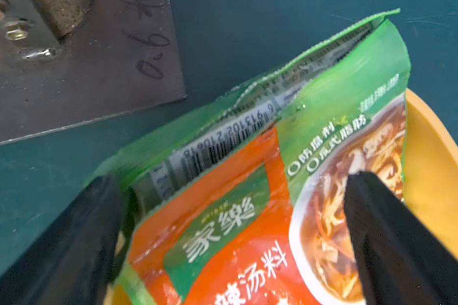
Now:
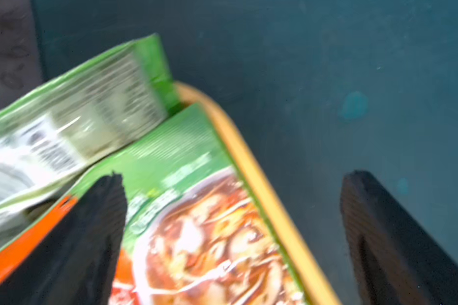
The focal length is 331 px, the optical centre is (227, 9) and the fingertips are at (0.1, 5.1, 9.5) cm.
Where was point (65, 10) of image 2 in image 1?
[199, 4]
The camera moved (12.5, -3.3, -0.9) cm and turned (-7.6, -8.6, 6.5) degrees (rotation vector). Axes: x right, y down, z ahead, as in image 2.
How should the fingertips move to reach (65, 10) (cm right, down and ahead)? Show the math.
Match in image 1: (199, 4)
Lens distortion: small
Without the rotation = (199, 4) rotated by (7.6, 8.6, -6.5) degrees = (246, -40)
Disparity in x = 246 - 65 = 181 px
Pixels from centre = 246 - 227 = 19 px
Depth = (focal length · move right - pixels from centre · move ahead) / disparity = (331 · 12.5 - 19 · (-0.9)) / 181 = (4137.5 - (-17.1)) / 181 = 4154.6 / 181 = 23.0 cm
Right of the camera = (x - centre x) · depth / focal length = (65 - 227) · 23.0 / 331 = -11.3 cm
Down from the camera = (y - centre y) · depth / focal length = (10 - 9) · 23.0 / 331 = 0.1 cm
From the fingertips = (right, down, depth) - fingertips = (-11.3, 0.1, 23.0) - (0.1, 5.1, 9.5) = (-11.4, -5.0, 13.5) cm
Would the fingertips close on that exact spot? no
